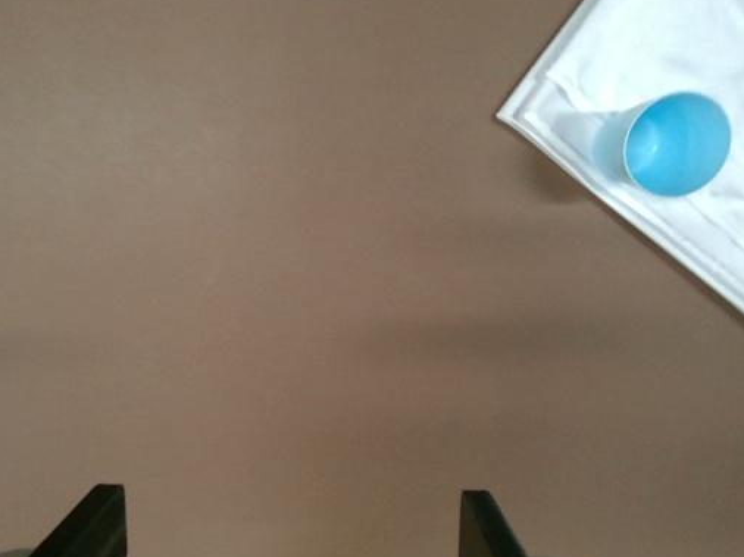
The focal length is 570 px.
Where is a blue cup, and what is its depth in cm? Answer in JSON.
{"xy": [669, 141], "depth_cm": 44.7}
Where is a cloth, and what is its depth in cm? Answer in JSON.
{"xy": [696, 16], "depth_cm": 44.7}
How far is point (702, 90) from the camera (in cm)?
46.0
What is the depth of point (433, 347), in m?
0.51
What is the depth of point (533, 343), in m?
0.51
